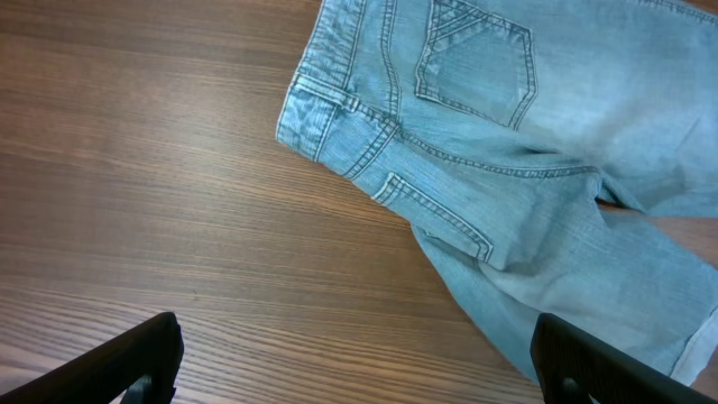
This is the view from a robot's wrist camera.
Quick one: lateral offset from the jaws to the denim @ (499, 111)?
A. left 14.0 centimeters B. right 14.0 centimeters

B

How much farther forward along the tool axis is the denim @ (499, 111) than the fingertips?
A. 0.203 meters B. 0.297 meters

B

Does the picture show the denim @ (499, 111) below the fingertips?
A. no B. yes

A

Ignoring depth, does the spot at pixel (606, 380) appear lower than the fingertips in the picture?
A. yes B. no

A

